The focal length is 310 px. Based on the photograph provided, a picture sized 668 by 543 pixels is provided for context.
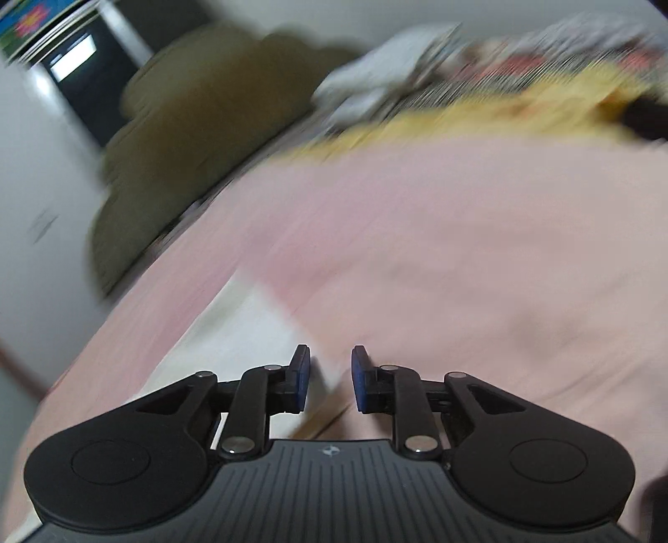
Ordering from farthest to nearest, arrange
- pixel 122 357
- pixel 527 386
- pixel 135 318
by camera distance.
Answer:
pixel 135 318 > pixel 122 357 > pixel 527 386

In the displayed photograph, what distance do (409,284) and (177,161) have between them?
5.038ft

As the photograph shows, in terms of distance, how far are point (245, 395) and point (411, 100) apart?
671 millimetres

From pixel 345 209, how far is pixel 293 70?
173.9 centimetres

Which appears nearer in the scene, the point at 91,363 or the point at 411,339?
the point at 411,339

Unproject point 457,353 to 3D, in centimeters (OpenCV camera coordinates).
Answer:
(5.8, 3.3, 14.0)

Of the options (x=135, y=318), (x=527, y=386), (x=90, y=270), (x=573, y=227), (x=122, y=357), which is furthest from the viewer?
(x=90, y=270)

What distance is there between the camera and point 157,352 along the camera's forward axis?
0.324m

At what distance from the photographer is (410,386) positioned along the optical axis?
85mm

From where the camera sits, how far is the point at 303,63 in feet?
5.100

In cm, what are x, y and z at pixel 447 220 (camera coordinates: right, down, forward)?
(7.9, -4.7, 21.2)

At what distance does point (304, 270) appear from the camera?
267mm

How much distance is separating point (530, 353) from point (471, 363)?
1.13 inches

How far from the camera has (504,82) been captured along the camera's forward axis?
39.2cm

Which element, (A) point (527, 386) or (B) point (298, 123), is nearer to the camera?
(A) point (527, 386)

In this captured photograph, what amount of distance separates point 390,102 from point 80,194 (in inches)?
58.43

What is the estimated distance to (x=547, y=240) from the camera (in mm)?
149

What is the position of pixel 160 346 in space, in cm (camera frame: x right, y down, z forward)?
(-21.4, 7.4, 32.9)

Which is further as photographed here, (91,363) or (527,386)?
(91,363)

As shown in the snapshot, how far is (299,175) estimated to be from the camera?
0.492 metres

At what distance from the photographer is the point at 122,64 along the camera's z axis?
106.7cm

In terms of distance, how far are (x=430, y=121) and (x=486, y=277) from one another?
335 millimetres

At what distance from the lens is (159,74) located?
1135mm
